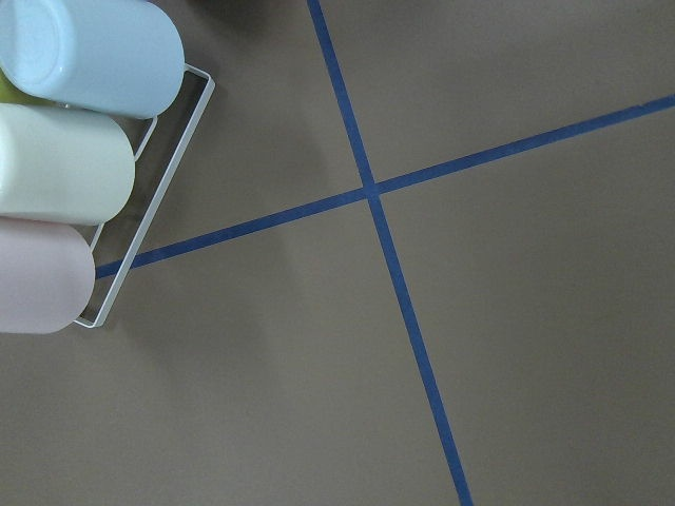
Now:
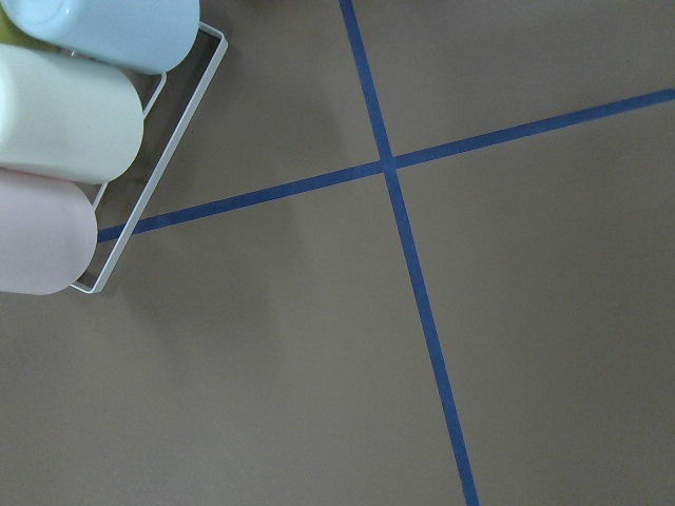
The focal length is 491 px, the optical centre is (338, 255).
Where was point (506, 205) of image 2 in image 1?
[487, 223]
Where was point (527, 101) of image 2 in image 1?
[502, 124]
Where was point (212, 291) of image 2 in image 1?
[208, 320]
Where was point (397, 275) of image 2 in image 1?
[385, 296]
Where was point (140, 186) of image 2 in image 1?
[136, 223]
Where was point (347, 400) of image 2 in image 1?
[343, 420]
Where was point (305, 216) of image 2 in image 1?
[294, 244]
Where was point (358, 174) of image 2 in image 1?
[342, 201]
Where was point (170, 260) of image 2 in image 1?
[167, 292]
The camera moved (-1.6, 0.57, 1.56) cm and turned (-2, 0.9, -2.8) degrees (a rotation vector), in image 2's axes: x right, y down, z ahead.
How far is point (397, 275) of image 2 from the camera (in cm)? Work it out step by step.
In image 1: (385, 296)
Lens distortion: small
Corrected for the turn = (385, 296) rotated by (2, -0.9, 2.8) degrees = (375, 281)
Shift in x = 375 - 397 = -22 px
Pixels from centre = 375 - 338 = 37 px
Depth = (focal length * move right - pixels from centre * move ahead) / shift = (491 * (-1.6) - 37 * 1.56) / (-22) = (-785.6 - 57.72) / (-22) = -843.32 / (-22) = 38.3 cm
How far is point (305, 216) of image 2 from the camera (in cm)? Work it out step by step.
In image 1: (294, 244)
Lens distortion: small
Corrected for the turn = (294, 244) rotated by (2, -0.9, 2.8) degrees = (287, 224)
Shift in x = 287 - 305 = -18 px
Pixels from centre = 287 - 338 = -51 px
Depth = (focal length * move right - pixels from centre * move ahead) / shift = (491 * (-1.6) - (-51) * 1.56) / (-18) = (-785.6 - (-79.56)) / (-18) = -706.04 / (-18) = 39.2 cm
